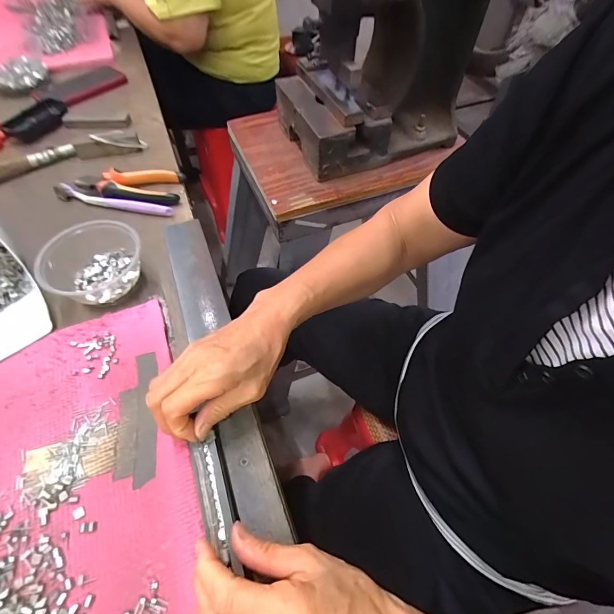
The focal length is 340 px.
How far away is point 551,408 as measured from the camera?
217 mm

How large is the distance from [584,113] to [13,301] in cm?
54.2

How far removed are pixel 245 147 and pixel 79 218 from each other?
311mm

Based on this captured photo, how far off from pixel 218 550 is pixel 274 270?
1.454 feet

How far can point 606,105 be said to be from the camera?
0.195 metres

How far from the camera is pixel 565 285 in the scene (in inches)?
7.91

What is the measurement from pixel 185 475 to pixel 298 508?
20.5 centimetres

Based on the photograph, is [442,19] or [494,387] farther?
[442,19]

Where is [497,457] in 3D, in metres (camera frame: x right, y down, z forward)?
(0.151, 0.119, 0.273)

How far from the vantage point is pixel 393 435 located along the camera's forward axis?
560mm

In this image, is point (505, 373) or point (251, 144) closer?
point (505, 373)

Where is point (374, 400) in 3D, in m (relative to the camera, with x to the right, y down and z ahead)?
(0.116, 0.158, 0.583)

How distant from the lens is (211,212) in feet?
4.671

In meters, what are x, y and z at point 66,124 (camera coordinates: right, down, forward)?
(-0.422, -0.320, 0.602)

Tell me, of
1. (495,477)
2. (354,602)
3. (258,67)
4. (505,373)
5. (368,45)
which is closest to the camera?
(354,602)

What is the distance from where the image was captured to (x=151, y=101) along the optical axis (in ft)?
2.127

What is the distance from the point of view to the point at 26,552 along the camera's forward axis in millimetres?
260

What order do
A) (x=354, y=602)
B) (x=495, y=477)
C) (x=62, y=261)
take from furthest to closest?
(x=62, y=261)
(x=495, y=477)
(x=354, y=602)

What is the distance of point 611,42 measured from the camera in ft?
0.637

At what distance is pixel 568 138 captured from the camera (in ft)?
0.694

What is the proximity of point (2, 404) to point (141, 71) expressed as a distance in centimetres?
70.1

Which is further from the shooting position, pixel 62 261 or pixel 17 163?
pixel 17 163

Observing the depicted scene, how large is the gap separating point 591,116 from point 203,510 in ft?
1.213
